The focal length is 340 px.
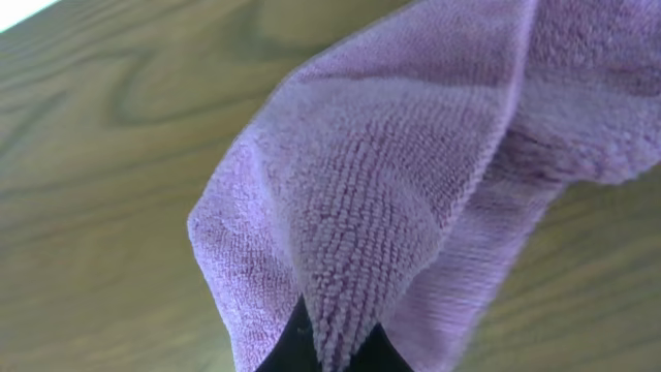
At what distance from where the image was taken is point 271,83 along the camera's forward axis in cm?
18.2

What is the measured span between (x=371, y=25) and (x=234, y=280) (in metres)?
0.144

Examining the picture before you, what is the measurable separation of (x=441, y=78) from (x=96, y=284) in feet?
0.768

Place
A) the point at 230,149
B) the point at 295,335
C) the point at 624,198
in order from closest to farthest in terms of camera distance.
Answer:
the point at 295,335 < the point at 624,198 < the point at 230,149

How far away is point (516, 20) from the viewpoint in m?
0.144

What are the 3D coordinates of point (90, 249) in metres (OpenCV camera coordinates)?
(-0.151, 0.042, 0.212)

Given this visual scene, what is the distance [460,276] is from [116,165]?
0.208m

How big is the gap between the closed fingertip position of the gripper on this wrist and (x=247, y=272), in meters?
0.077

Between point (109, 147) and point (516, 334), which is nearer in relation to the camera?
point (516, 334)

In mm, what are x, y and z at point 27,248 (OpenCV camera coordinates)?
(-206, 44, 227)

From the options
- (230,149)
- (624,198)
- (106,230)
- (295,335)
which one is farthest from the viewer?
(106,230)

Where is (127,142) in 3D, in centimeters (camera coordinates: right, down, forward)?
(-12.4, -2.6, 20.7)

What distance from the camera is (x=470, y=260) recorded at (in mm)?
147

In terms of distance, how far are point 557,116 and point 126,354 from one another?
26.1cm

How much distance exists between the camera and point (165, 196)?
19.8cm

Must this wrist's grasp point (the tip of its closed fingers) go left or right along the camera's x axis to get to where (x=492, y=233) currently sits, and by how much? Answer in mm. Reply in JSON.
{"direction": "right", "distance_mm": 72}

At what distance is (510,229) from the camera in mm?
145

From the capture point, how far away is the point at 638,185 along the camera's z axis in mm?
134

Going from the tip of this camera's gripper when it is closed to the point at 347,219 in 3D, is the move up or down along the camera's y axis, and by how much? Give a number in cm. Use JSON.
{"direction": "up", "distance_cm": 2.5}

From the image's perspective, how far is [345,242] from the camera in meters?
0.088

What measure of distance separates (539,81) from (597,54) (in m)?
0.023

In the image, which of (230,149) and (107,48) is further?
(107,48)

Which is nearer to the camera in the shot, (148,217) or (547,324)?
(547,324)

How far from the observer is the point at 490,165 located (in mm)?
144

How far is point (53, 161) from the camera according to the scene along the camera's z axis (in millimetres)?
224

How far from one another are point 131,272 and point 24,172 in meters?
0.115

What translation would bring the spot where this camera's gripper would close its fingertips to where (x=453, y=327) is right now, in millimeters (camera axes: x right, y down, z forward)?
(57, 29, 55)
